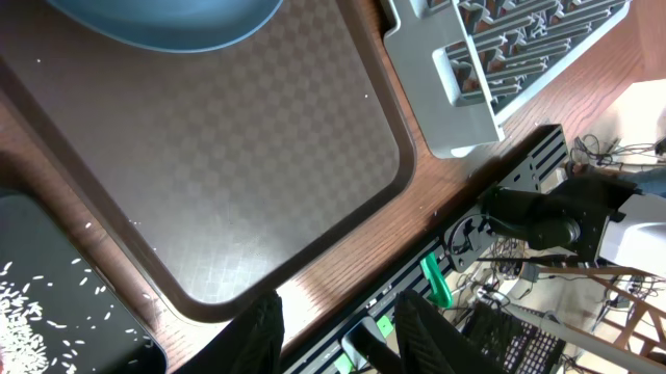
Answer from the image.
[request] What's the fingertip-to-target distance if the target is the brown serving tray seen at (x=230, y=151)?
[reply] Around 24.3 centimetres.
